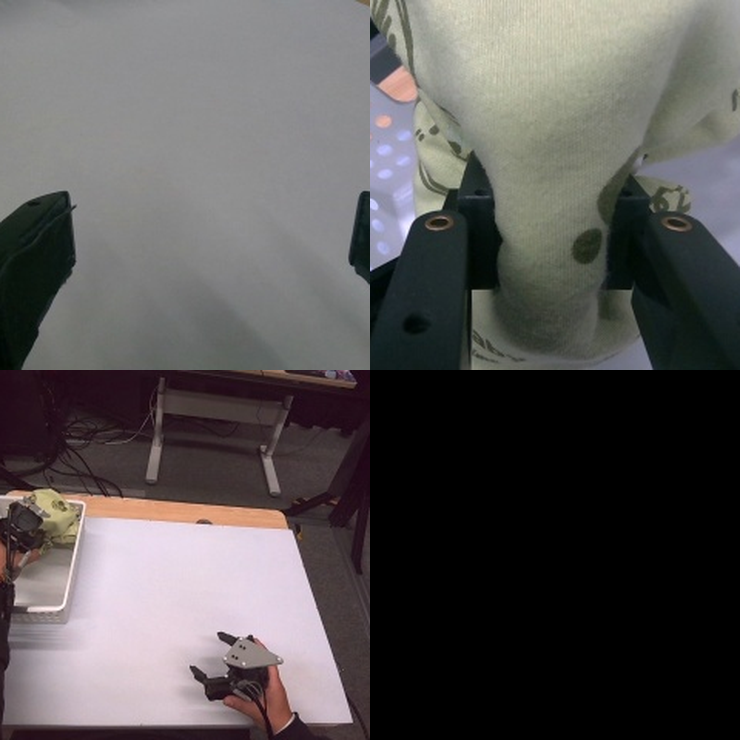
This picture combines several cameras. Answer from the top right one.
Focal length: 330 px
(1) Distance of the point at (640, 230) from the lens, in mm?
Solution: 85 millimeters
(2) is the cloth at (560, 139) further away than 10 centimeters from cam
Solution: no
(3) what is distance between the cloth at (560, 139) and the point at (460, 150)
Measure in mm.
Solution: 49 millimeters
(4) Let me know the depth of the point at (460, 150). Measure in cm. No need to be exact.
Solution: 10 centimeters
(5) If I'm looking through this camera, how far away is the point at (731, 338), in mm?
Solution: 50 millimeters
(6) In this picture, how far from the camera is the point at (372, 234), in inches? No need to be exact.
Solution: 7 inches
